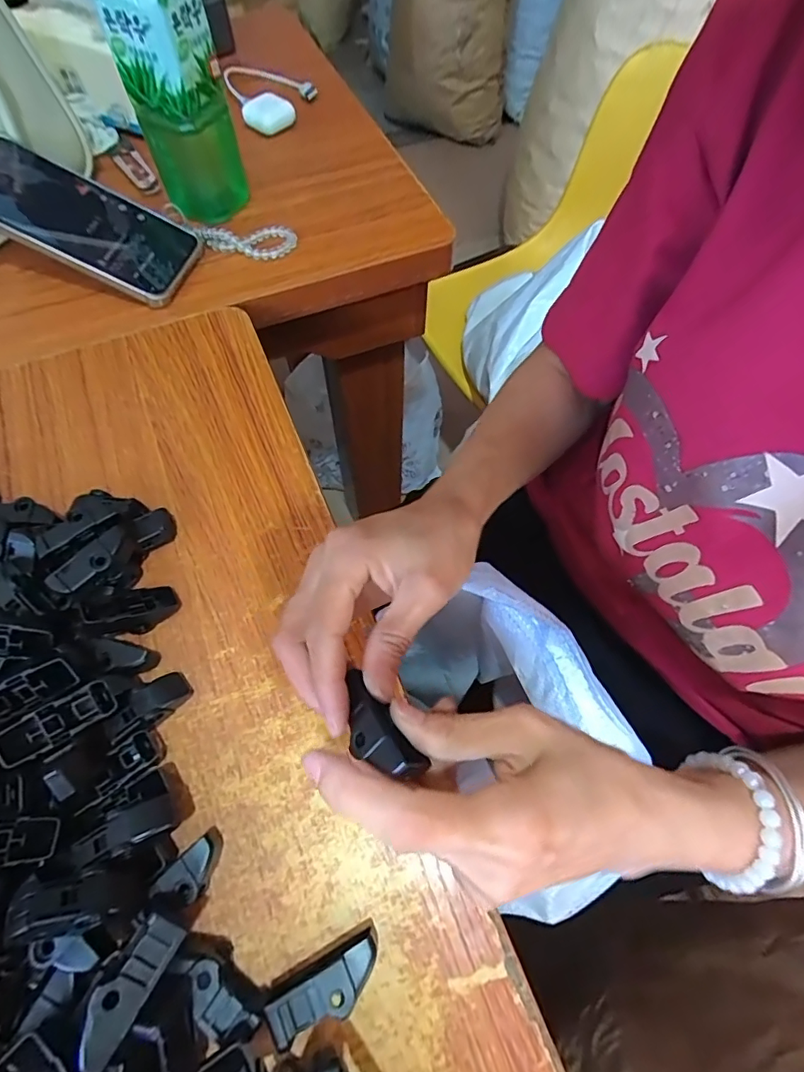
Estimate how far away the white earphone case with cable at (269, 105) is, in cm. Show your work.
Edge pixels: (223, 71), (317, 95)
True size ~ 10.4 cm
Size in pixels = sqrt((317 - 223)**2 + (95 - 71)**2) = 97 px
Focal length ~ 500 px
Depth = focal length * true size / size in pixels = 500 * 10.4 / 97 = 53.6 cm
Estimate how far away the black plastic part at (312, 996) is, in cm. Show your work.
Edge pixels: (267, 1026), (377, 955)
True size ~ 5.7 cm
Size in pixels = sqrt((377 - 267)**2 + (1026 - 955)**2) = 131 px
Depth = focal length * true size / size in pixels = 500 * 5.7 / 131 = 21.8 cm
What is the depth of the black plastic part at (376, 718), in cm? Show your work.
Edge pixels: (347, 670), (425, 773)
True size ~ 5.3 cm
Size in pixels = sqrt((425 - 347)**2 + (773 - 670)**2) = 129 px
Depth = focal length * true size / size in pixels = 500 * 5.3 / 129 = 20.5 cm
